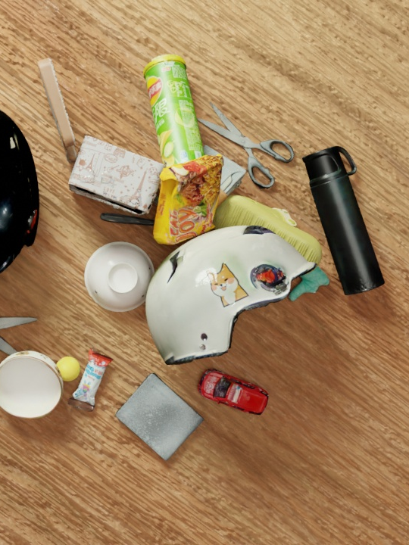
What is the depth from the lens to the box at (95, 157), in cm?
107.2
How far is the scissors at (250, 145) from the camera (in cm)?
117.4
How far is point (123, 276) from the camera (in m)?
1.103
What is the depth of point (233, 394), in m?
1.139
